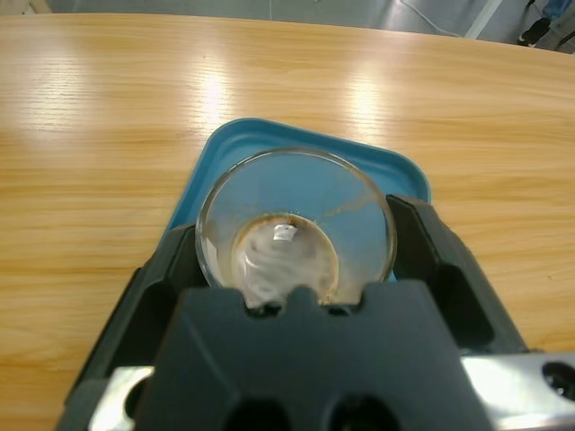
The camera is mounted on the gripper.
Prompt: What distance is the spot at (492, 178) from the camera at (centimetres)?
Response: 21.8cm or so.

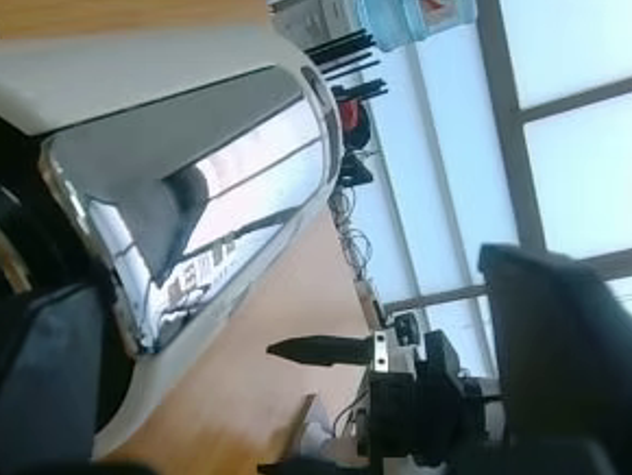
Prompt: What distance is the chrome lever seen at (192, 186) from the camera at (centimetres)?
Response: 16.4cm or so.

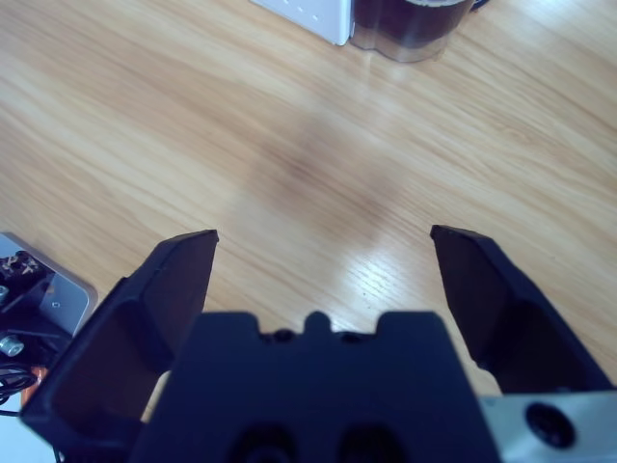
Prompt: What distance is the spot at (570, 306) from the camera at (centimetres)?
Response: 22.1cm or so.

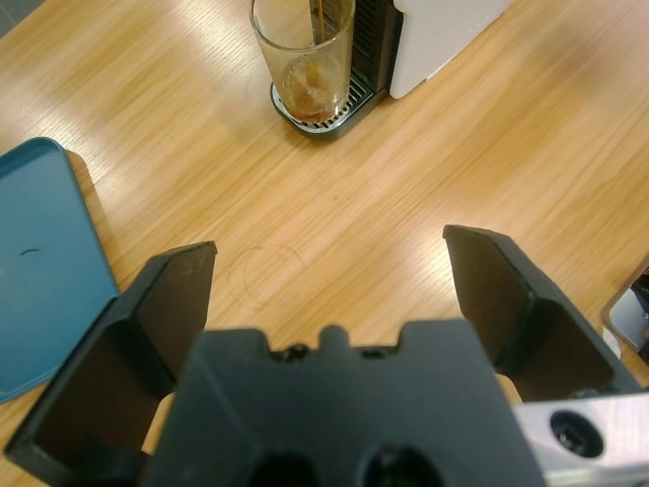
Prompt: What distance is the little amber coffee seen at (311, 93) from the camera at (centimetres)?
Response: 23.6cm or so.

